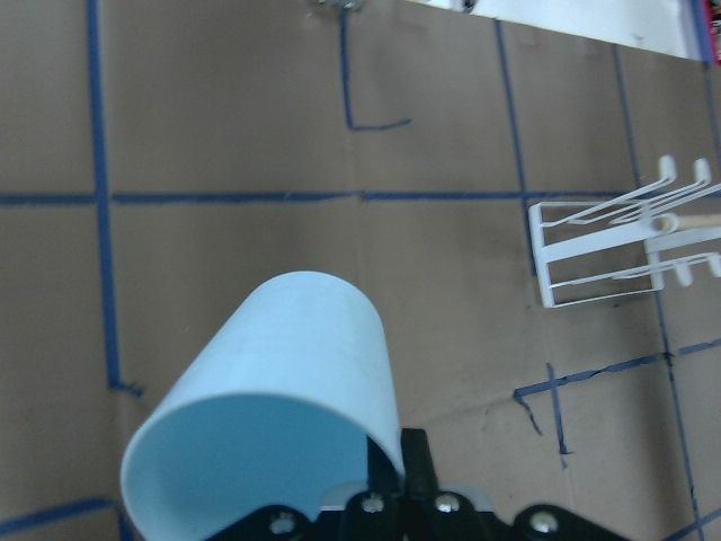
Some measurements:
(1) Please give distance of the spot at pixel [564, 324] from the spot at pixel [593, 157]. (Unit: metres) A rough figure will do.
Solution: 0.28
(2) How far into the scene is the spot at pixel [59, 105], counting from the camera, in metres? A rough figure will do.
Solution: 0.45
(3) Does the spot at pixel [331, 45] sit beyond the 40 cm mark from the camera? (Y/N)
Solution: Y
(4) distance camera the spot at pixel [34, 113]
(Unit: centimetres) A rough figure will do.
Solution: 44
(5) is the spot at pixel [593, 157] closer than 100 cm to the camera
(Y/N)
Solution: Y
